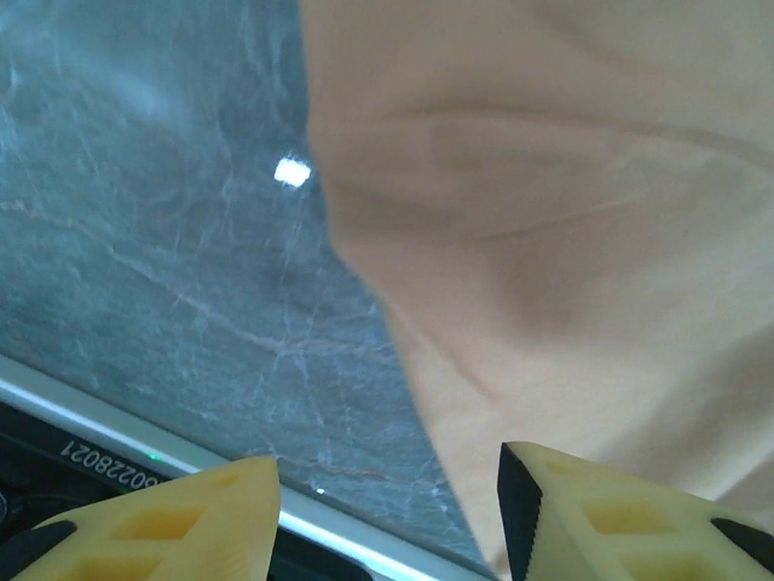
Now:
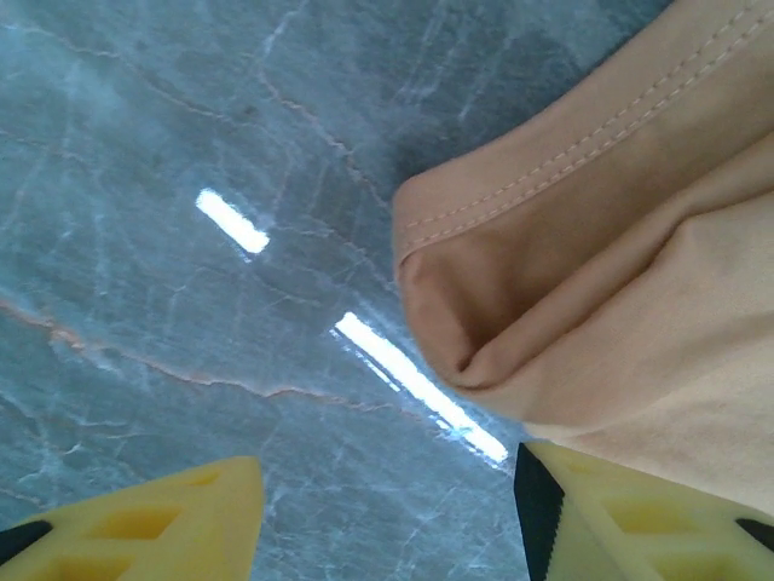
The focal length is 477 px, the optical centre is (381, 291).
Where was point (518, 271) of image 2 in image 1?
moved
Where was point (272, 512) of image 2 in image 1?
[281, 90]
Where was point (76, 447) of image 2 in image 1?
[14, 78]
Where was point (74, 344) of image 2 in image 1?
out of view
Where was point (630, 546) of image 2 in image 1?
on the gripper
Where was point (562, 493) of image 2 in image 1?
on the gripper
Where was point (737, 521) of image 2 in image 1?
on the gripper
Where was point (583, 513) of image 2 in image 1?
on the gripper
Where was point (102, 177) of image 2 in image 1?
out of view
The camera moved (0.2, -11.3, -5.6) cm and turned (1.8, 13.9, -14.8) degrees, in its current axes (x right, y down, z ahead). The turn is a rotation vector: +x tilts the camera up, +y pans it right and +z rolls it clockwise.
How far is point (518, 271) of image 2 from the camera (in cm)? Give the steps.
In image 1: it moved, so can't triangulate
Estimated depth ≈ 10.2 cm
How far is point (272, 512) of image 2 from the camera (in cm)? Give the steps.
In image 1: (281, 90)
Lens distortion: small
With the camera's turn undone = (281, 90) rotated by (-1.8, -13.9, 14.8) degrees = (213, 59)
Parallax in y = 59 - 512 = -453 px
Pixels from centre = 59 - 291 = -232 px
Depth = (focal length * move down - pixels from centre * move ahead) / parallax = (477 * (-11.3) - (-232) * (-5.6)) / (-453) = (-5390.1 - 1299.2) / (-453) = -6689.3 / (-453) = 14.8 cm
